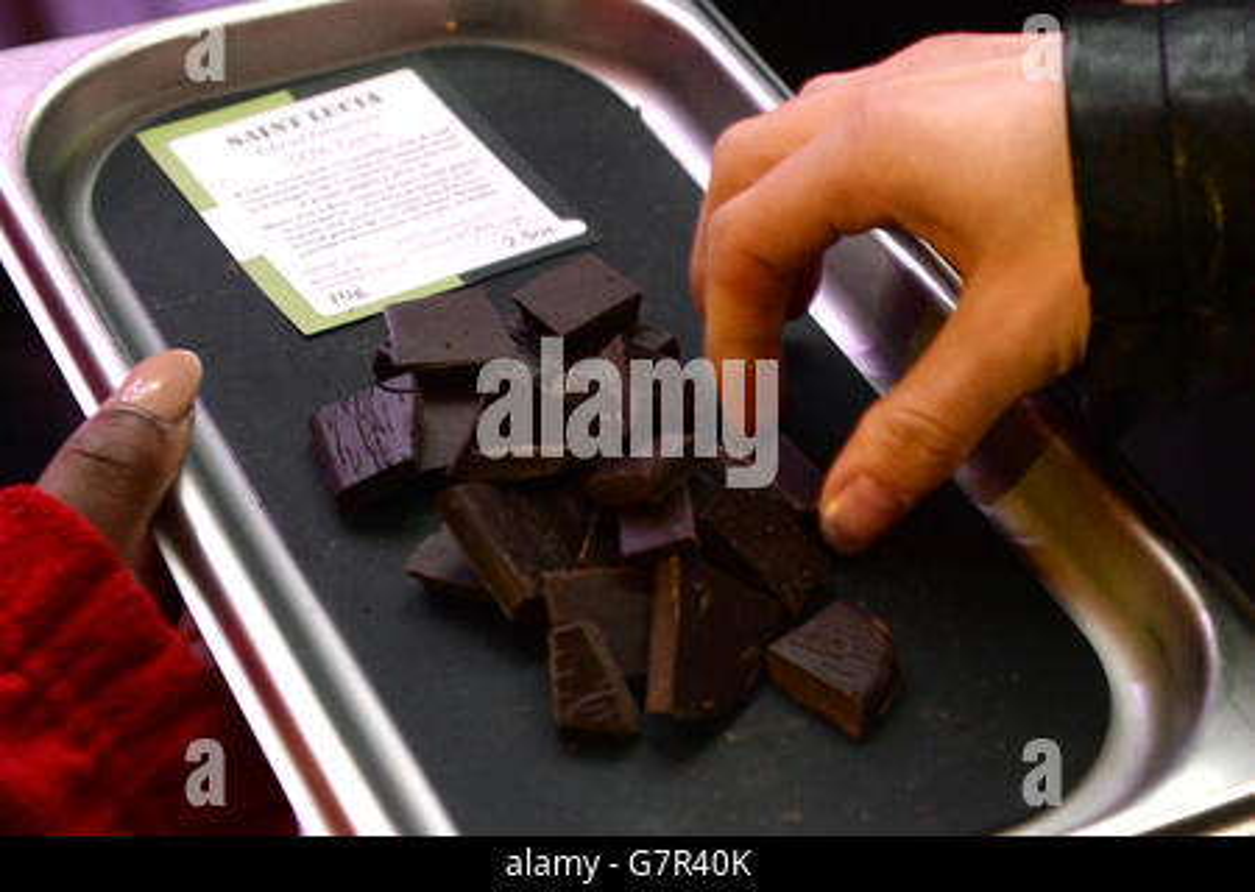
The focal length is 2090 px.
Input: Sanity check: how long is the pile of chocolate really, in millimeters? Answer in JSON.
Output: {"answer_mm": 134}
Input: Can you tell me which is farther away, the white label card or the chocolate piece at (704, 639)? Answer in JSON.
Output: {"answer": "white label card"}
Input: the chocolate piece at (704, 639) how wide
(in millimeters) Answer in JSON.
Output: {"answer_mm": 32}
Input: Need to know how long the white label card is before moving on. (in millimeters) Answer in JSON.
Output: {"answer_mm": 117}
